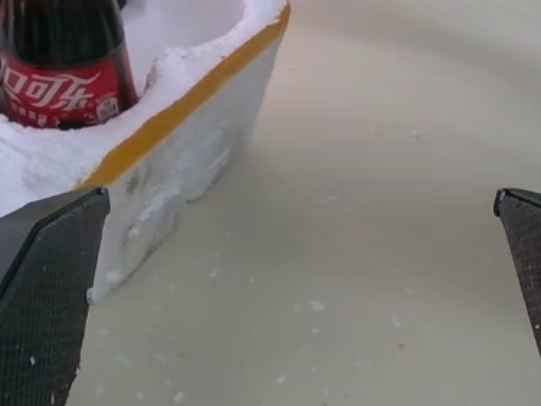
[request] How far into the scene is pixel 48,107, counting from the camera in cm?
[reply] 20.8 centimetres
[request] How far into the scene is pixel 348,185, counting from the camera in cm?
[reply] 34.3 centimetres
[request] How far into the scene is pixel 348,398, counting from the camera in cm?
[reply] 25.8 centimetres
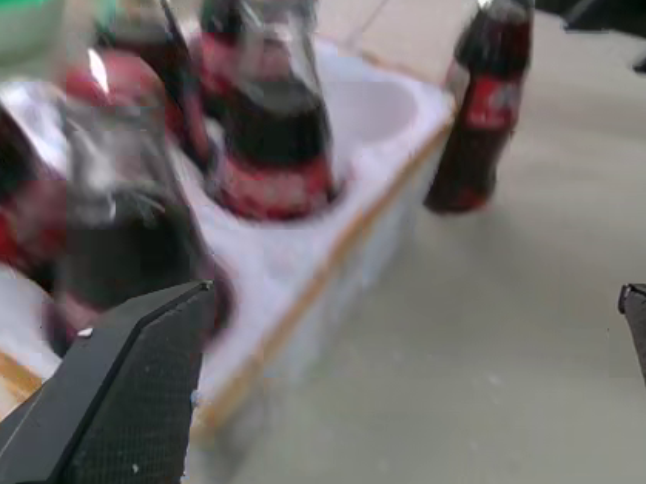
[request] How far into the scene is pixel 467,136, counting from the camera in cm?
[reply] 36.8 centimetres
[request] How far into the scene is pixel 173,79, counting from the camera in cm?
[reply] 29.1 centimetres
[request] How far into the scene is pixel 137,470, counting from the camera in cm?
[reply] 7.2 centimetres
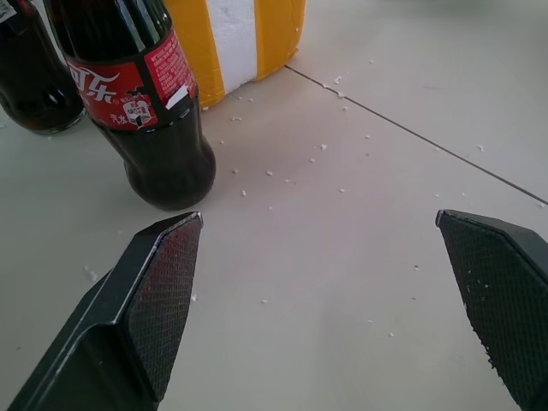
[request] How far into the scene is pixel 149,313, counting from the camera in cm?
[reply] 6.5 centimetres
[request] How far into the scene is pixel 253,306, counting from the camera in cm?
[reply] 19.7 centimetres
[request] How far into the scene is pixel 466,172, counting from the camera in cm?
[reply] 25.8 centimetres
